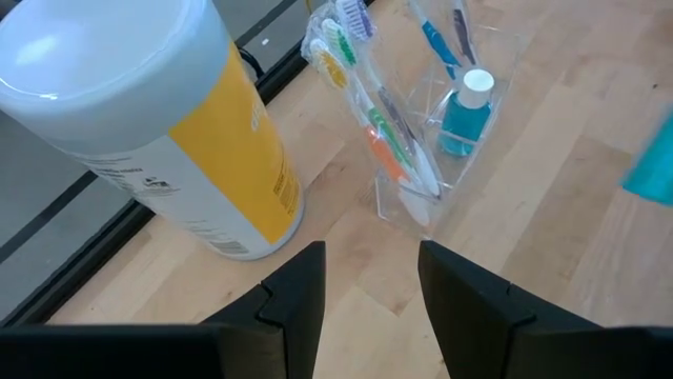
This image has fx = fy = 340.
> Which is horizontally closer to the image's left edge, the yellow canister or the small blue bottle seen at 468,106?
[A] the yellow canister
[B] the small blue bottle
A
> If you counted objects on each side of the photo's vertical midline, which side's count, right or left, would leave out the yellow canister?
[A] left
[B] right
B
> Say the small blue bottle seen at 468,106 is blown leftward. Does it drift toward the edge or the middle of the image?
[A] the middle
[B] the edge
A
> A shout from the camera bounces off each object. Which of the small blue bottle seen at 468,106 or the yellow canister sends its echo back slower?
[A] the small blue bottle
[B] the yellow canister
A
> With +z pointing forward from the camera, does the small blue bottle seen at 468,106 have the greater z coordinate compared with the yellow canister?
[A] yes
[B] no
A
